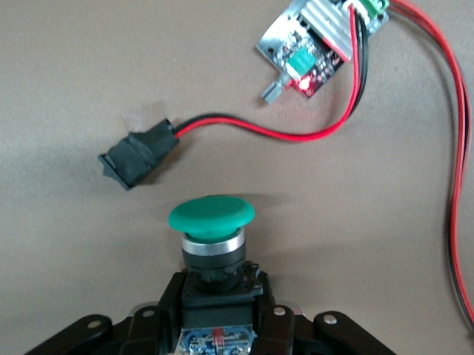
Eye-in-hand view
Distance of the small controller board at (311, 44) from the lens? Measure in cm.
12.5cm.

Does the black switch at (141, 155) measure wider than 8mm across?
Yes.

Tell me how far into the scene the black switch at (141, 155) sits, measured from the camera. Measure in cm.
13.4cm.

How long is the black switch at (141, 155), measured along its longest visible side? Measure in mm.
38mm.

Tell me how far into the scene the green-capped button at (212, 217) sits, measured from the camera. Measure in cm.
12.2cm.

